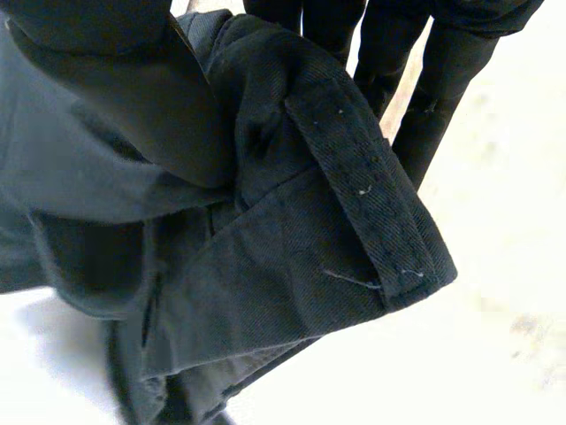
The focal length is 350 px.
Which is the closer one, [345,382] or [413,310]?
[345,382]

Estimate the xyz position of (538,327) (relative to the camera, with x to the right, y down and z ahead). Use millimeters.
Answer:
(433, 197, 578)

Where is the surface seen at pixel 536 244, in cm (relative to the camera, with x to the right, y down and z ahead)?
(42.5, 5.8, 57.1)

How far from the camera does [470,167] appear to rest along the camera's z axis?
61.0 cm

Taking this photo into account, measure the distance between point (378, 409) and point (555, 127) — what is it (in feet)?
1.682

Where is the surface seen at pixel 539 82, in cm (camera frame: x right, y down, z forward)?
(41.7, -20.4, 55.5)

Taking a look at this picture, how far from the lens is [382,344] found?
0.647 metres

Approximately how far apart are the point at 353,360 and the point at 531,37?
59.4 centimetres

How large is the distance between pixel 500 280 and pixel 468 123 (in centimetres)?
27.8

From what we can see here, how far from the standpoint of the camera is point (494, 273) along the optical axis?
0.603 metres

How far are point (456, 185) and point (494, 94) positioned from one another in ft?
0.536

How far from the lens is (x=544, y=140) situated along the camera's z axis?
1.826ft

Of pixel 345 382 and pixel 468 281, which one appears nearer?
pixel 345 382

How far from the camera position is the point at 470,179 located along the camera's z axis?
24.05 inches

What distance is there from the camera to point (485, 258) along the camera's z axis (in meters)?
0.609

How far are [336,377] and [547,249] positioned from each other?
0.403 meters

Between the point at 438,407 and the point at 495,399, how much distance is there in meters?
0.155

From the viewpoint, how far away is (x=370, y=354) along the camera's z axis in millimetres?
597

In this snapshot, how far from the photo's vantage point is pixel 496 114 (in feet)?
1.920

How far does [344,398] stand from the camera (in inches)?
18.93
